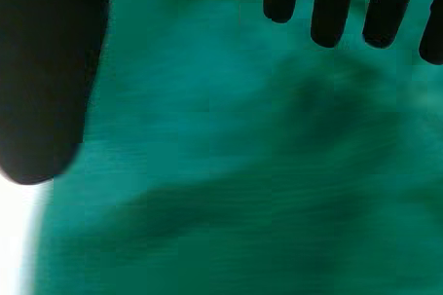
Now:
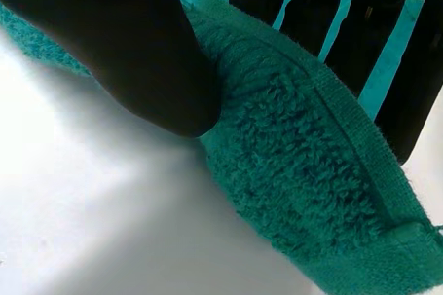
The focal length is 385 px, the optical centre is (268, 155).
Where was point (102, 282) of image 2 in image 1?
out of view
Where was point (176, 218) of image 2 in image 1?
out of view
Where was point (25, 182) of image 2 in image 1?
out of view
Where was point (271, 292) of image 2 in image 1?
out of view
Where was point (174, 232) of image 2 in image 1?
out of view
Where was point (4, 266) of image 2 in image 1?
out of view
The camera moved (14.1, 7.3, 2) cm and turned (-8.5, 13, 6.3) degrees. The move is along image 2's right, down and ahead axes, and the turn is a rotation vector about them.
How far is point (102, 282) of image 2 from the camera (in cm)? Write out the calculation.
In image 1: out of view, so can't triangulate
Estimated depth ≈ 14.1 cm
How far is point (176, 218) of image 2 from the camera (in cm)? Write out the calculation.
In image 1: out of view, so can't triangulate
Estimated depth ≈ 16.1 cm
